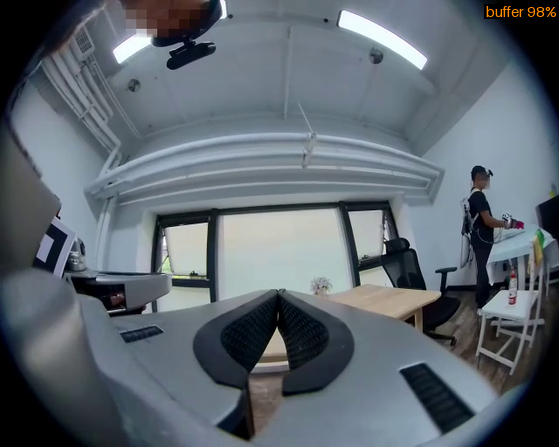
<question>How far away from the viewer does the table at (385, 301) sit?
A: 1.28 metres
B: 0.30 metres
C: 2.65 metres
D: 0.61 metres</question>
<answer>D</answer>
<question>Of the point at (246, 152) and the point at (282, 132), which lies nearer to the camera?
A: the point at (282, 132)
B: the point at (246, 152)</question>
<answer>B</answer>
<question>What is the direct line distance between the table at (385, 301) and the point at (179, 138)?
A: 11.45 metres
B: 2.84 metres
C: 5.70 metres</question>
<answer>B</answer>
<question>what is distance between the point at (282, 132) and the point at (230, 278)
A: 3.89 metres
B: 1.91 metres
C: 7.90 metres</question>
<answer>B</answer>
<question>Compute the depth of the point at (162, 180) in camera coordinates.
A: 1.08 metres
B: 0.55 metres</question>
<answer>A</answer>
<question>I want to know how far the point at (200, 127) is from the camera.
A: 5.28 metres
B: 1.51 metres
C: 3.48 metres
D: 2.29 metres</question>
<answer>B</answer>
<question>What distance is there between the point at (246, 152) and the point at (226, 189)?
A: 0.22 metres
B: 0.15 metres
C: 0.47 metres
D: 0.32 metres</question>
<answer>C</answer>
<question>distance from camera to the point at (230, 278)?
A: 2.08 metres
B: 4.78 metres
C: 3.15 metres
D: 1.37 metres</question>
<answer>D</answer>
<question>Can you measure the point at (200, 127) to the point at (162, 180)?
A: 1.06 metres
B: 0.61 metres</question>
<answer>A</answer>
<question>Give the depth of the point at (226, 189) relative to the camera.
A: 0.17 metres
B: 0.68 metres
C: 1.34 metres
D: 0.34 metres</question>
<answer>C</answer>
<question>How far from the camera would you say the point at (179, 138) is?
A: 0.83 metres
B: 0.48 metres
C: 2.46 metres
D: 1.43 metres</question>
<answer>D</answer>
